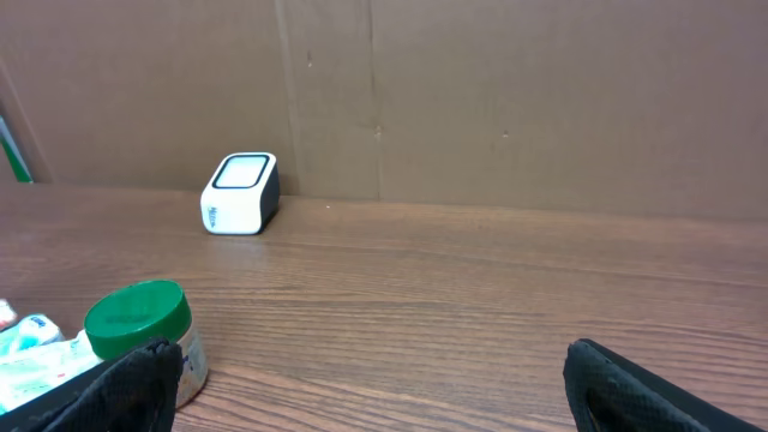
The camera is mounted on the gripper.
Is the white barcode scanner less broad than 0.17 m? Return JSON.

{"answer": true}

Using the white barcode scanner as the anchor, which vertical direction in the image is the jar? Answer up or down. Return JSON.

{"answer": "down"}

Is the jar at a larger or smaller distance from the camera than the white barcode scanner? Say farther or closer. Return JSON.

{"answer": "closer"}

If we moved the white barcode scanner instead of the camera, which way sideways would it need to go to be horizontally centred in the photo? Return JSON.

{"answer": "right"}

